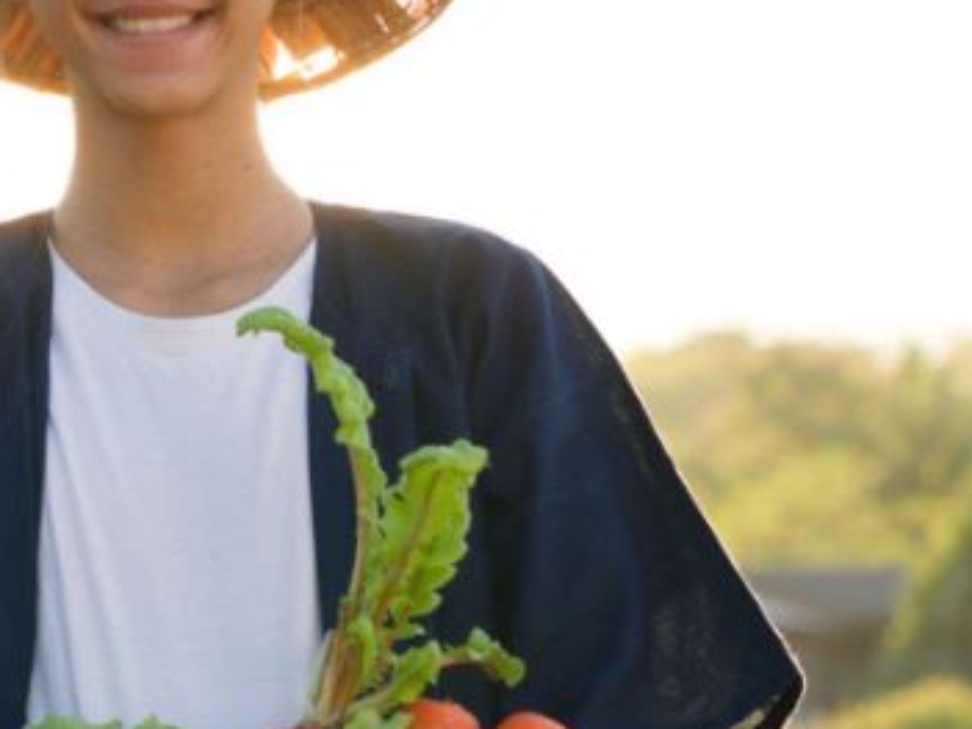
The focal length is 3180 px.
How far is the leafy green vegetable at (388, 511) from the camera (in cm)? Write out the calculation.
Opposite edges: (272, 307), (352, 720)
True size ~ 24.3 cm
Size in the image = sqrt((352 - 272)**2 + (720 - 307)**2) = 421 px
Distance from the camera = focal length * true size / size in the image = 3180 * 24.3 / 421 = 183.5 cm
